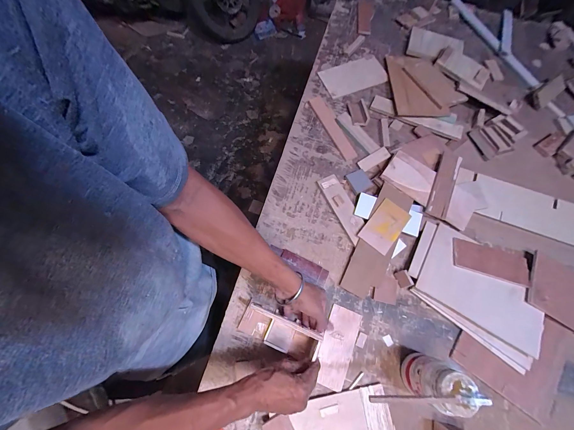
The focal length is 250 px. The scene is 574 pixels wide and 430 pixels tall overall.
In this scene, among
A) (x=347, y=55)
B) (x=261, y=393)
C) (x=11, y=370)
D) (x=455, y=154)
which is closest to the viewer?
(x=11, y=370)

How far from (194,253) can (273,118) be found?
5.105 feet

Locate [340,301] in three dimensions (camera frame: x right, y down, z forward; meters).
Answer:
(0.124, 0.200, 0.571)

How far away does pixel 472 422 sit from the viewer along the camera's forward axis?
1.638ft

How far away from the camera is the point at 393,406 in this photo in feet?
1.630

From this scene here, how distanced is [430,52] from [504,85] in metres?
0.265

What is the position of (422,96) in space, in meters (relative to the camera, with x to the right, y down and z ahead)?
(0.402, -0.351, 0.731)

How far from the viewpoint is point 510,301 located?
55.2 centimetres

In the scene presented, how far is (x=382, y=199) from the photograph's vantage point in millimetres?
627

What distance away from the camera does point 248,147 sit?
5.369ft

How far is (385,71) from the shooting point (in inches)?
31.79

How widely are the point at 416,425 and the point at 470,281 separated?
32.3 centimetres

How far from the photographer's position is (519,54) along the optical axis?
2.924ft

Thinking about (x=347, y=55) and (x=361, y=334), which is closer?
(x=361, y=334)

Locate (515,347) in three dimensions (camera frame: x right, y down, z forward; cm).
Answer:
(48.0, 27.8, 51.9)

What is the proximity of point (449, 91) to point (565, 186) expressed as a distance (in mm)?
432

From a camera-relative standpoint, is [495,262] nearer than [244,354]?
No

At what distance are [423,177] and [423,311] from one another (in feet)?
1.080

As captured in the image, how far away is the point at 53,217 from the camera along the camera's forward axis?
0.178m

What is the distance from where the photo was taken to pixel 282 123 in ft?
5.625

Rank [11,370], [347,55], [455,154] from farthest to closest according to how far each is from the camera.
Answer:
1. [347,55]
2. [455,154]
3. [11,370]

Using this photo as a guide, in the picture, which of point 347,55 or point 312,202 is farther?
point 347,55

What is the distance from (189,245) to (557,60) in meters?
1.340
